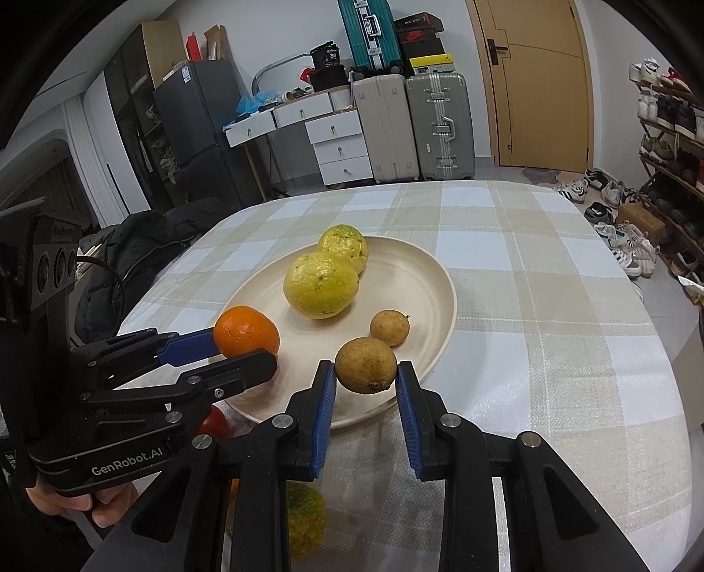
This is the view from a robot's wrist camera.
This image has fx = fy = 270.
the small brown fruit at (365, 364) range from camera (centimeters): 11.4
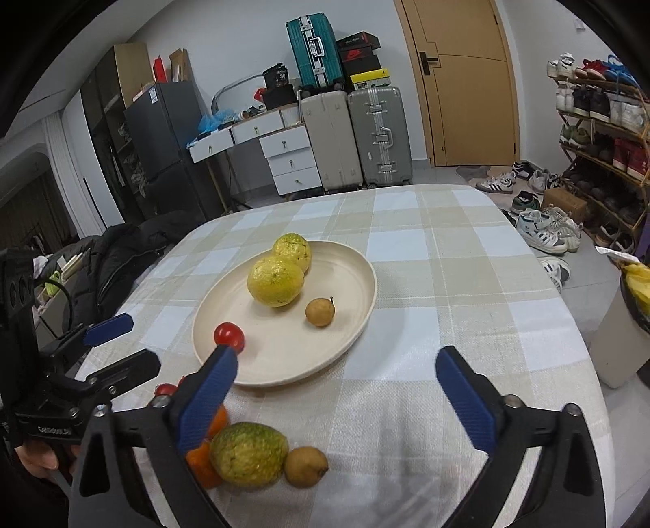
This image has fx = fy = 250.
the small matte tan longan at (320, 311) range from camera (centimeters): 21.9
